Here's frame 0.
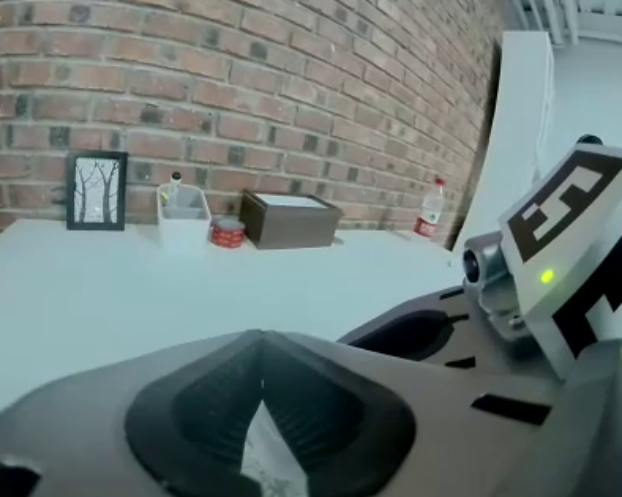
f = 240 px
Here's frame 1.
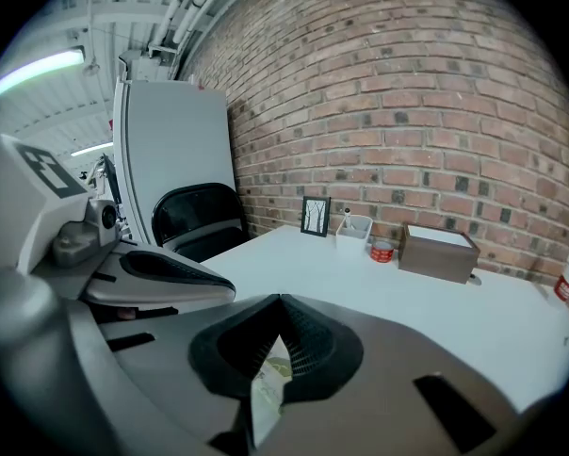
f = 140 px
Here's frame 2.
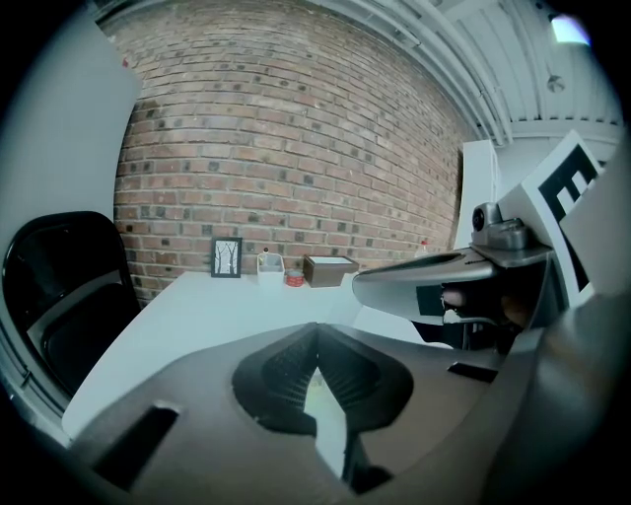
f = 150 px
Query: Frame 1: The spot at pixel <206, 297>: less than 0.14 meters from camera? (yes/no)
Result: Yes.
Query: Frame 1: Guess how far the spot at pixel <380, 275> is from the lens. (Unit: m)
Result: 0.305 meters.
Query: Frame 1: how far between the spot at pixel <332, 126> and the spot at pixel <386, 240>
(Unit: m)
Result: 0.429 meters.
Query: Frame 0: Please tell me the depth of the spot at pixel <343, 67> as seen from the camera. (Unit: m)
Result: 0.516 meters.
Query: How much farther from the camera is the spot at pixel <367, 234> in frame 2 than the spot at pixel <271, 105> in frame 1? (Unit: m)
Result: 0.206 meters.
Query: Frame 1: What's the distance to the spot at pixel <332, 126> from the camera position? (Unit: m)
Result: 0.412 meters.
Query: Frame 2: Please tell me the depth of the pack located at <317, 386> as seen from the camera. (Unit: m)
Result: 0.151 meters.
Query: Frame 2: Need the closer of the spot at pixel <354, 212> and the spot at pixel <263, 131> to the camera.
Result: The spot at pixel <263, 131>.
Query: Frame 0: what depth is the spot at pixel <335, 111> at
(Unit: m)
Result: 0.564 meters.
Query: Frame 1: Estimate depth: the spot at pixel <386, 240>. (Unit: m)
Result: 0.419 meters.
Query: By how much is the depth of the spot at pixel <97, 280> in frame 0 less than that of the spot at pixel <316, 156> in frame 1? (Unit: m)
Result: 0.247 meters.
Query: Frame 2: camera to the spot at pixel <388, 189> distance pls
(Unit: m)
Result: 0.705 meters.
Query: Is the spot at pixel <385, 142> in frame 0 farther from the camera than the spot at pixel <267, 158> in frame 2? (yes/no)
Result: Yes.
